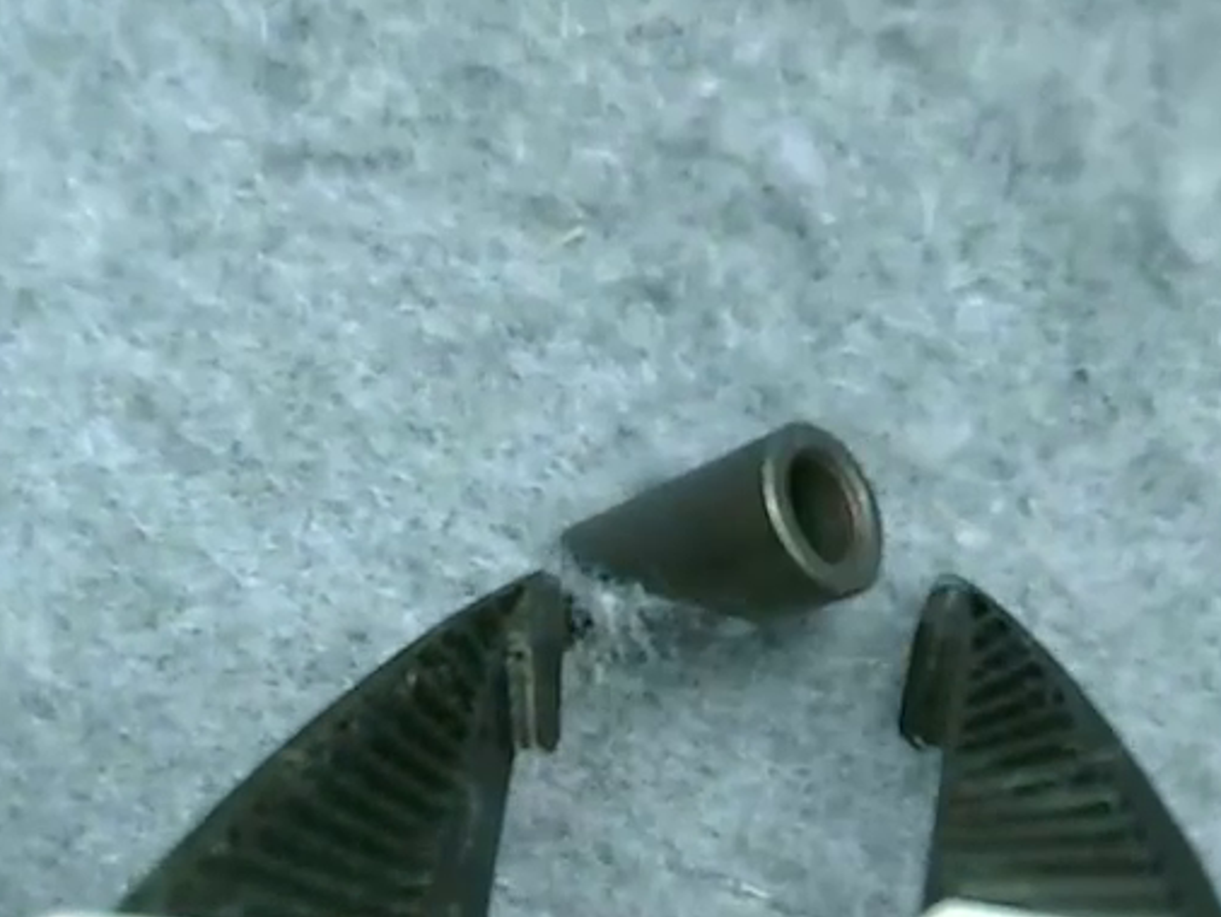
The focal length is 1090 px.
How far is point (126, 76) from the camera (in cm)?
13.0
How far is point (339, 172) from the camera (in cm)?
12.7
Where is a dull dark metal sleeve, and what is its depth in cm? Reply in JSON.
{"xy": [715, 527], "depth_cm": 11.1}
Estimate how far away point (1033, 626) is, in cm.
12.3
